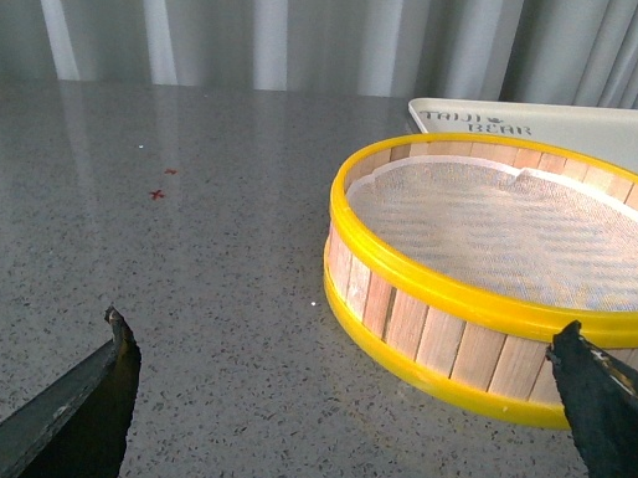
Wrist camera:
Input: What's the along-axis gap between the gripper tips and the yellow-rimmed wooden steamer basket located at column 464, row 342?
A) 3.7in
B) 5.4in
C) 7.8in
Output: A
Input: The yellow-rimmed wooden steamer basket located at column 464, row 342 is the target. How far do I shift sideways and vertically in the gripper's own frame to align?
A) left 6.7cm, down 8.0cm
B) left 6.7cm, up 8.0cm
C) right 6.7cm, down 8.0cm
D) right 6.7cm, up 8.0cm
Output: C
